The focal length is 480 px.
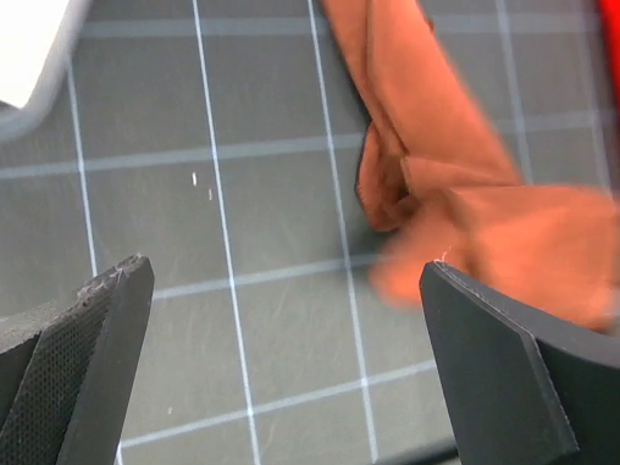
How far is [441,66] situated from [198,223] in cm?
25.7

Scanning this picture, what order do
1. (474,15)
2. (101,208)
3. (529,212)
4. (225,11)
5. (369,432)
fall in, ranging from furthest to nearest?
(474,15)
(369,432)
(225,11)
(101,208)
(529,212)

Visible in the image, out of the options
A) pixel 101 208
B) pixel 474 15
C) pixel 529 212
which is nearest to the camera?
pixel 529 212

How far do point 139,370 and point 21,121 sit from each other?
211 mm

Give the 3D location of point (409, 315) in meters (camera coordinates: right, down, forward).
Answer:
(0.092, 0.077, 0.451)

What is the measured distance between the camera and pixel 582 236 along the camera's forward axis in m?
0.34

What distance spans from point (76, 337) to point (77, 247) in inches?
11.72

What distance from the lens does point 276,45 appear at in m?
0.42

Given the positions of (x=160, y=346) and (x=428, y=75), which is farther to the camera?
(x=428, y=75)

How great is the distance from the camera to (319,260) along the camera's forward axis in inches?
16.71

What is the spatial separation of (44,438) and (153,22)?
0.38m

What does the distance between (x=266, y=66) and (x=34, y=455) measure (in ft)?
1.25

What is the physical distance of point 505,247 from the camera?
13.60 inches

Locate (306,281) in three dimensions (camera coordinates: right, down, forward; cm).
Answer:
(-0.3, 4.2, 42.0)

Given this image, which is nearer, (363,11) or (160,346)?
(160,346)

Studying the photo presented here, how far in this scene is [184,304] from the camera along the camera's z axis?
15.24 inches

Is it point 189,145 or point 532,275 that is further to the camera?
point 189,145

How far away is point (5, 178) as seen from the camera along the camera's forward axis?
0.35m

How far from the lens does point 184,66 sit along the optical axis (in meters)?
0.39

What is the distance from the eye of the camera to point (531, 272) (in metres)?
0.35

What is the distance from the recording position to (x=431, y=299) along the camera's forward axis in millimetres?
140

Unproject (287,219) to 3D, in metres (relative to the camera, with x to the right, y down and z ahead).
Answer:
(-0.020, -0.012, 0.416)

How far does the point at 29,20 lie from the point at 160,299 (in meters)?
0.24
